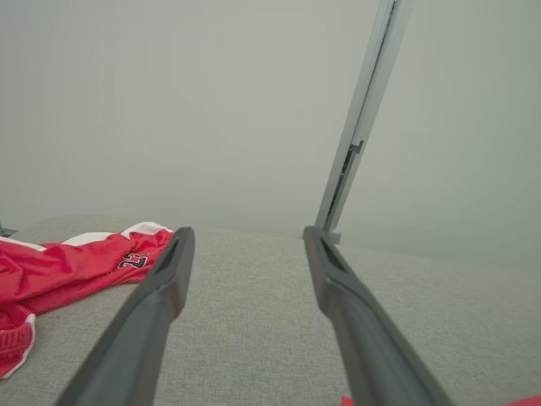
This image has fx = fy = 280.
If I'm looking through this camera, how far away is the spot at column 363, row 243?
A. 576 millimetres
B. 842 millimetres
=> B.
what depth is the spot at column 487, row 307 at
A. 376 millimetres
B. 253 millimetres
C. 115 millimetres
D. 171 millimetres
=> A.
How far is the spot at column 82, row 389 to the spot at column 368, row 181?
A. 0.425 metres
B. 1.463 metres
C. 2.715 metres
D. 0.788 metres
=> D.
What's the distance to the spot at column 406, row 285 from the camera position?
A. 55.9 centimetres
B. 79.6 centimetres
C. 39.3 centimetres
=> C.
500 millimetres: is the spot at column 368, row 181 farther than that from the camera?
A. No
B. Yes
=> B.
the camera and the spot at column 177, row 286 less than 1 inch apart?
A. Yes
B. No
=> B.
